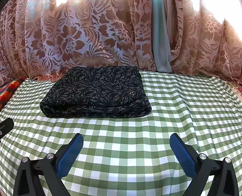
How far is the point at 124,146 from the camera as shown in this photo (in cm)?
17.8

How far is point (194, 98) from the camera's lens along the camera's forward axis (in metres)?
0.298

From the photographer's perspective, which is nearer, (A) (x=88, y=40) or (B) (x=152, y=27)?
(B) (x=152, y=27)

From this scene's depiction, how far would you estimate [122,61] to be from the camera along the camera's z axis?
0.450m

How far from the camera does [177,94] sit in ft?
0.986

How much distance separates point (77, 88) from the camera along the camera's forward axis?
25.3 cm

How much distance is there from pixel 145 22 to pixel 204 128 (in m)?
0.379

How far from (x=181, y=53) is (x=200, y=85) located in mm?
161

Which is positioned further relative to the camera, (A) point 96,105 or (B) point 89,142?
(A) point 96,105

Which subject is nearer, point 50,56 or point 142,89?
point 142,89

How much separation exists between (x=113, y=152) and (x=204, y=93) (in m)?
0.388

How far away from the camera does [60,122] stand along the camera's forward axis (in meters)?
0.221

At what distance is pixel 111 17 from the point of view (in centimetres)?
30.4

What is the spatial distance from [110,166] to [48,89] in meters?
0.383

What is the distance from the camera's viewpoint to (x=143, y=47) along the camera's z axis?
1.206 feet

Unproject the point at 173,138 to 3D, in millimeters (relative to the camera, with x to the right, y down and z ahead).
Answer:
(55, 42, 95)

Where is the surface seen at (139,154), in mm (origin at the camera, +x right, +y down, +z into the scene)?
(32, 100, 163)
